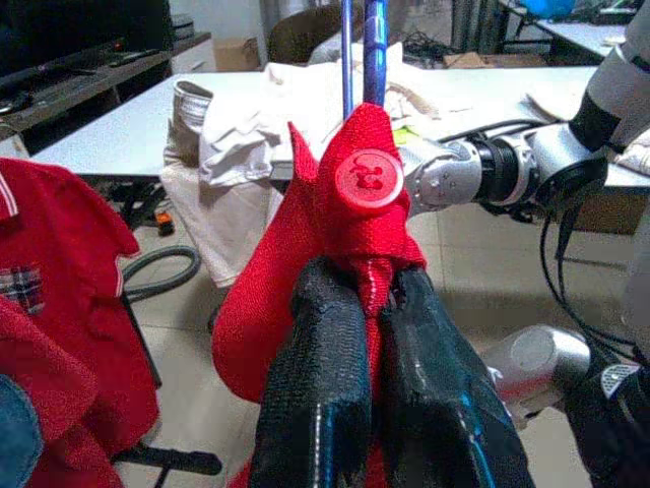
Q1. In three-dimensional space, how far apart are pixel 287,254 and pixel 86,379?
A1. 613 millimetres.

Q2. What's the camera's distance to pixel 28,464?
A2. 515 millimetres.

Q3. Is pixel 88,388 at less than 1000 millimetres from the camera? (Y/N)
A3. Y.

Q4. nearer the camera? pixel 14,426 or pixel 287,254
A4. Pixel 287,254.

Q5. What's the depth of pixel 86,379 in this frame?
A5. 588 millimetres.

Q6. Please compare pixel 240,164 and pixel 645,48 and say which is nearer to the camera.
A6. Pixel 645,48.

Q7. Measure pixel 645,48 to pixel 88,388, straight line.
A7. 731 millimetres.

